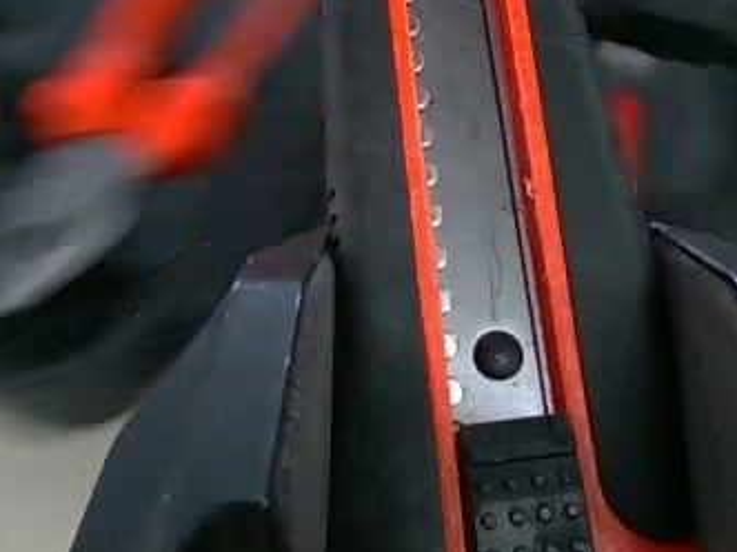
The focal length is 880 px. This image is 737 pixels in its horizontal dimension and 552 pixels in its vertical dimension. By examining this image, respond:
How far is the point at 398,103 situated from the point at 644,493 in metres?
0.048

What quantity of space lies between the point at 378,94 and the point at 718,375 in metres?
0.047

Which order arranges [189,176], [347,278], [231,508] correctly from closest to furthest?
1. [231,508]
2. [347,278]
3. [189,176]

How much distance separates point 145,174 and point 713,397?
0.463ft

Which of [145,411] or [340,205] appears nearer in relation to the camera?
[145,411]

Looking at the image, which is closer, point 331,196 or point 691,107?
point 331,196

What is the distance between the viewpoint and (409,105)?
0.318ft

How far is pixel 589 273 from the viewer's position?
8.6 cm

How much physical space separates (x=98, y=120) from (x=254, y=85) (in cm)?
3.4

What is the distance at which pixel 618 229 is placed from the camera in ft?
0.289

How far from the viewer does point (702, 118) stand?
0.202 m

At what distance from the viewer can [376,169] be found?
93mm

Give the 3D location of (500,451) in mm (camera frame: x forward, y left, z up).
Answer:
(80, -12, -16)

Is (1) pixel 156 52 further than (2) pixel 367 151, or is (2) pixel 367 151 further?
(1) pixel 156 52

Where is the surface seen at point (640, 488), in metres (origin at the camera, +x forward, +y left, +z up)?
(0.079, -0.024, -0.019)

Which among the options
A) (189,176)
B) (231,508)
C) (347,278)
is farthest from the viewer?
(189,176)

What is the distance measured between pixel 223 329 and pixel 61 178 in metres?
0.130

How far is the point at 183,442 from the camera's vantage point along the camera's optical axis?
6.3 centimetres

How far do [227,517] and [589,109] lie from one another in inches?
2.36

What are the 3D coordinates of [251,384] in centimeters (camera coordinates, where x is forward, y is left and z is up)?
(6.6, 0.8, -0.8)

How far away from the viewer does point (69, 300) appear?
0.573ft

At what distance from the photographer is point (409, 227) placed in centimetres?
9.0

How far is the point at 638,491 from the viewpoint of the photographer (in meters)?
0.078
